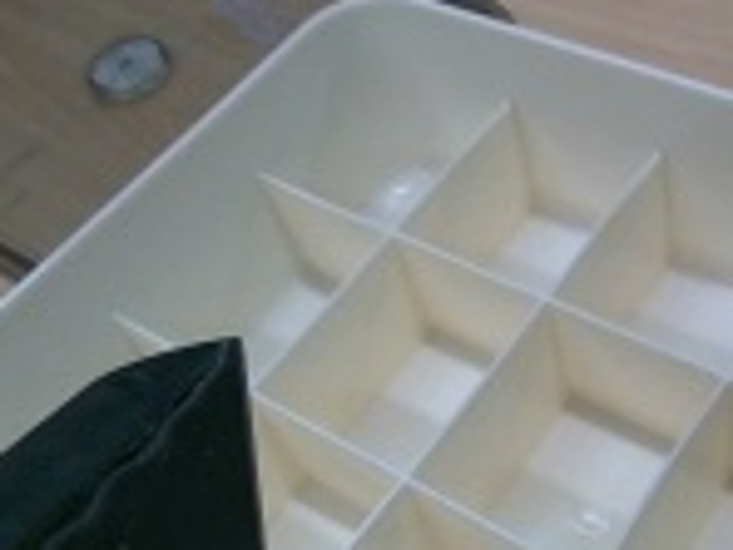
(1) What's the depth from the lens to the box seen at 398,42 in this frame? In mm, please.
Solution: 358 millimetres
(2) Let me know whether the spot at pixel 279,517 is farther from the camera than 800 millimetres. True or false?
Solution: False
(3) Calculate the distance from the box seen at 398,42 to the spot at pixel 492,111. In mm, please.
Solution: 37 millimetres
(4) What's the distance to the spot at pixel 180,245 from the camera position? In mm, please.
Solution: 347 millimetres
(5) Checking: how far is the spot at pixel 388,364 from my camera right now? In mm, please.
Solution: 346 millimetres
